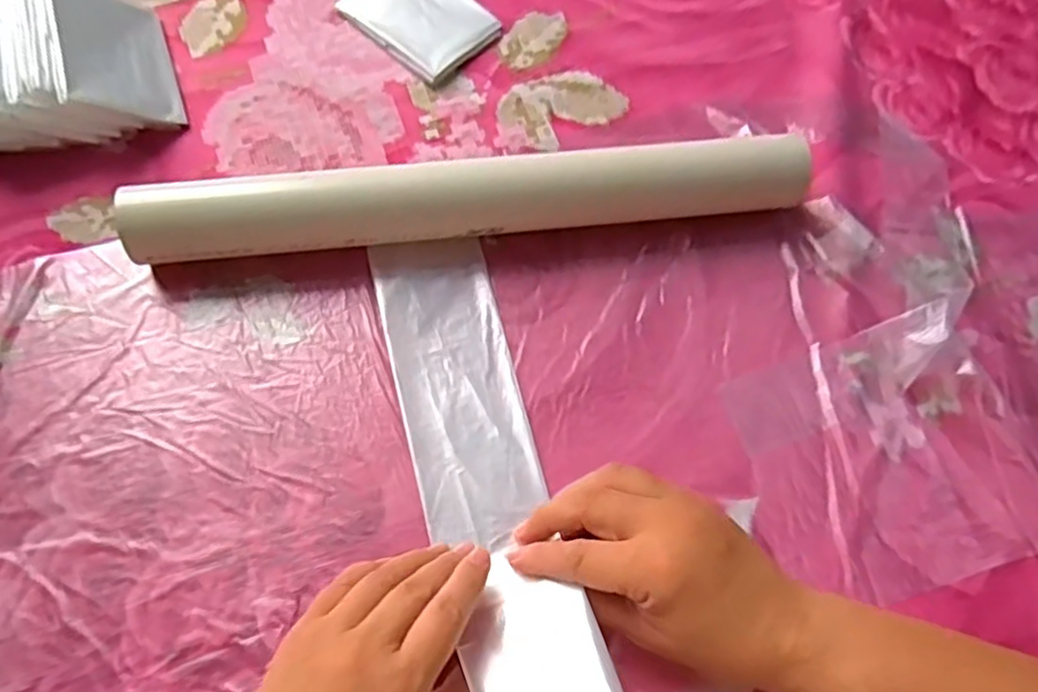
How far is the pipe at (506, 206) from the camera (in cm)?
37.0
